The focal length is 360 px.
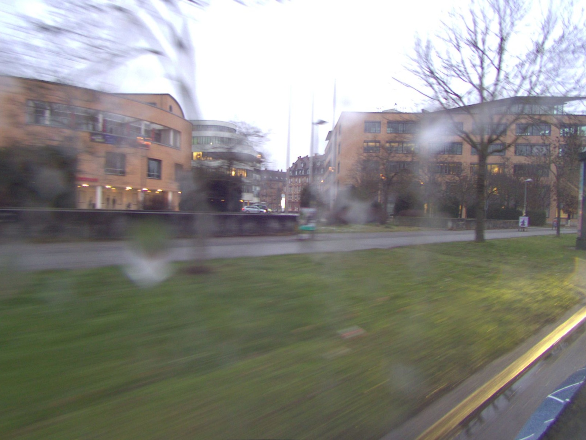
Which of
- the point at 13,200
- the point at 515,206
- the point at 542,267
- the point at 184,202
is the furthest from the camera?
the point at 515,206

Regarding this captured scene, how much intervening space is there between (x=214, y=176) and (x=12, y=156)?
10450 millimetres

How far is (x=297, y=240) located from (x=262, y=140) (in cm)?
826

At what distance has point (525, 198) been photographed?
50.9 meters

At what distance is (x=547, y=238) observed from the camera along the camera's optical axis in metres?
21.4

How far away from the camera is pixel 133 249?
892 cm

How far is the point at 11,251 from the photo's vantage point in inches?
306

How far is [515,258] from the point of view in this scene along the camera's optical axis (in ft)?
37.8

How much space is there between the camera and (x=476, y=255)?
39.0ft

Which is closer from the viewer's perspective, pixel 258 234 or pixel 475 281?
pixel 475 281

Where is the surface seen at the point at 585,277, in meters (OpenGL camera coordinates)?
(6.65, -1.25, -8.80)

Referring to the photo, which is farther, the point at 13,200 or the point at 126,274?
the point at 13,200

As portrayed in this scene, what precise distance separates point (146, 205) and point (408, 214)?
965 inches

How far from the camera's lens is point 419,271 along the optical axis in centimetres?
833

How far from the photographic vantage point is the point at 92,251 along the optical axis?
27.5ft

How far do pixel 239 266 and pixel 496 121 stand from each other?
12.2m

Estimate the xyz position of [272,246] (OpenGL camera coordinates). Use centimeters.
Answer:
(-65, -78, -1118)

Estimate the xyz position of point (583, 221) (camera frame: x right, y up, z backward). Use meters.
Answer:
(13.32, -0.05, -17.69)

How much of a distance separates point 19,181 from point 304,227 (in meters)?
12.4

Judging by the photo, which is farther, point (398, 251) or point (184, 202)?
point (184, 202)

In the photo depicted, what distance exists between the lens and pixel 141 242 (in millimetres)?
10542

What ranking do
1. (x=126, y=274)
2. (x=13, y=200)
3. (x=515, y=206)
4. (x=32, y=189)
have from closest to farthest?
1. (x=126, y=274)
2. (x=13, y=200)
3. (x=32, y=189)
4. (x=515, y=206)

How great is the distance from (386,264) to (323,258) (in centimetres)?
149
